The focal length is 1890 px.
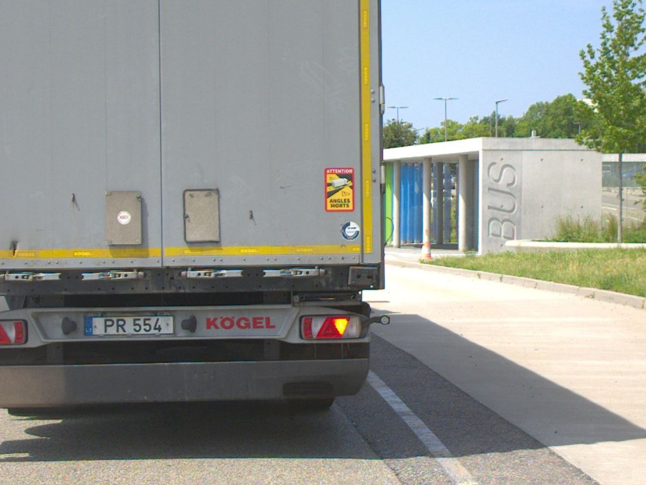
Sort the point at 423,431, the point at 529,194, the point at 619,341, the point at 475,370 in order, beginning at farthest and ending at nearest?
the point at 529,194 > the point at 619,341 > the point at 475,370 > the point at 423,431

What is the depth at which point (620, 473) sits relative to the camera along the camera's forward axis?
421 inches

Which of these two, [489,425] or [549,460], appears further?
[489,425]

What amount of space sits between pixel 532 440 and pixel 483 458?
99 cm

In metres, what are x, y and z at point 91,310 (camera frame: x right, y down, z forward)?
(-1.58, 0.46, 12.81)

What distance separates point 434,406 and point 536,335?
784 centimetres

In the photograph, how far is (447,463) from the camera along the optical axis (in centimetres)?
1096

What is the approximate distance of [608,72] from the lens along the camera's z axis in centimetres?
4347

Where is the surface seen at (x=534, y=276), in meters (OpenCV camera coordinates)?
(3.90, 0.63, 35.07)

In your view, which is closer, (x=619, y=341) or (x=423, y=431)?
(x=423, y=431)

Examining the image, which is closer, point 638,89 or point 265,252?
point 265,252

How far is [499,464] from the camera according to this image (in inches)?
433

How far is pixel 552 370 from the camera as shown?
16965mm

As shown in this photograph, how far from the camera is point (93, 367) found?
1144 centimetres

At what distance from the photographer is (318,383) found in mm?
10664

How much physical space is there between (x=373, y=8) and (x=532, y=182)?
131 ft

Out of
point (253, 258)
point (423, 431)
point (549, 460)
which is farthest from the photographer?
point (423, 431)

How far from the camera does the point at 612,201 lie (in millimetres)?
50184

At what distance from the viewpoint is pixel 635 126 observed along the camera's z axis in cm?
4295

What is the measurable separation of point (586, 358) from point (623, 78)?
87.1 feet

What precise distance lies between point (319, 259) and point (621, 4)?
112 ft

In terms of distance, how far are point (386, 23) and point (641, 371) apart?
7311mm

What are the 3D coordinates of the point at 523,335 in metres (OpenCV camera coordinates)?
(2.28, 1.05, 21.62)
